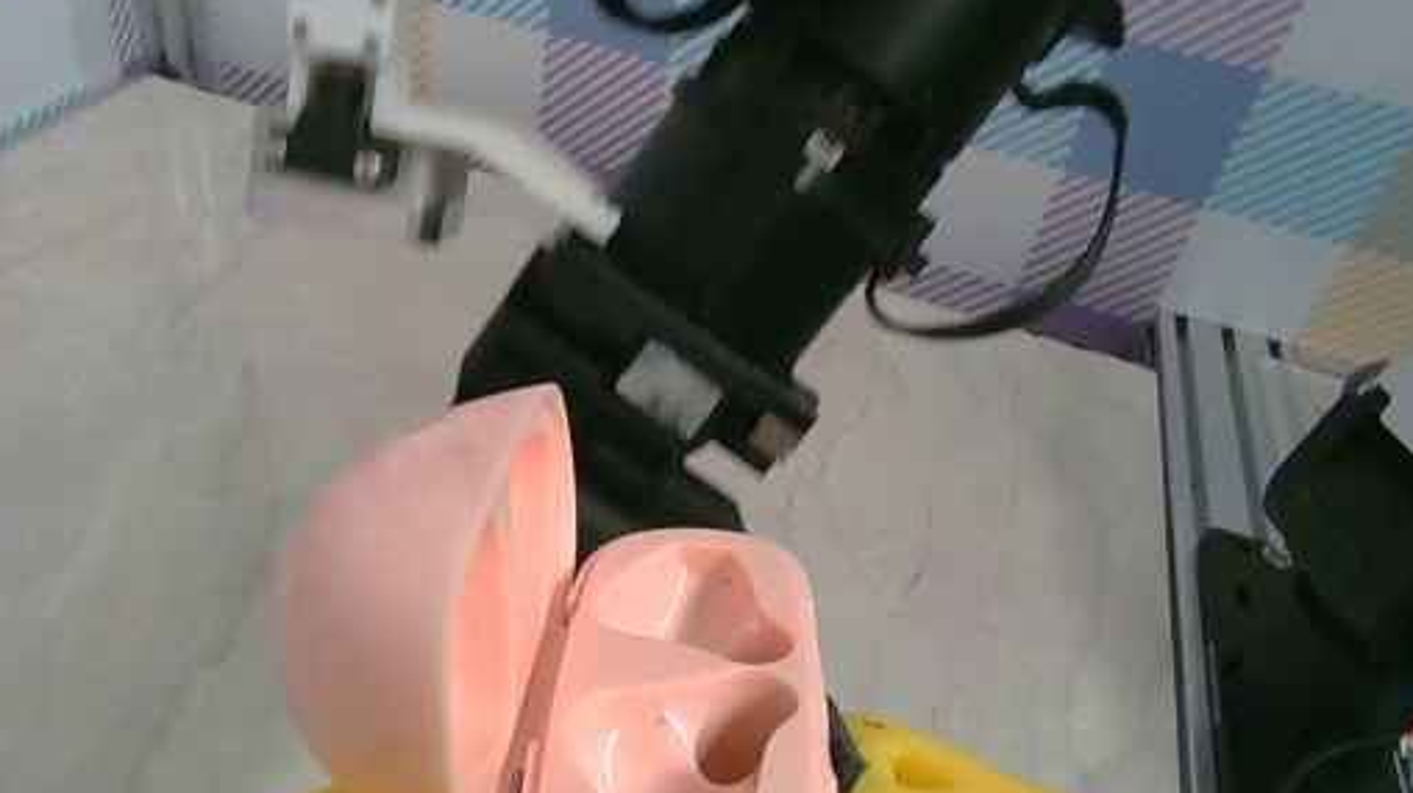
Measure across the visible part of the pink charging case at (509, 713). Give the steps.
Actual size ≈ 3.5 cm
Edges: (296, 713), (824, 713)
Size in the image = 824 − 296 = 528 px
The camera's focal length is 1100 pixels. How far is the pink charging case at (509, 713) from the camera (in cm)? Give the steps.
Depth = focal length × actual size ÷ size in the image = 1100 × 3.5 ÷ 528 = 7.3 cm
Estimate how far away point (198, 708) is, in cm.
39.4
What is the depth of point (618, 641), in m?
0.08
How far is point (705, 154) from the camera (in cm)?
21.7
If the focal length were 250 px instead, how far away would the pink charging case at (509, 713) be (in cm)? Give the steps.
Depth = focal length × actual size ÷ size in the image = 250 × 3.5 ÷ 528 = 1.7 cm
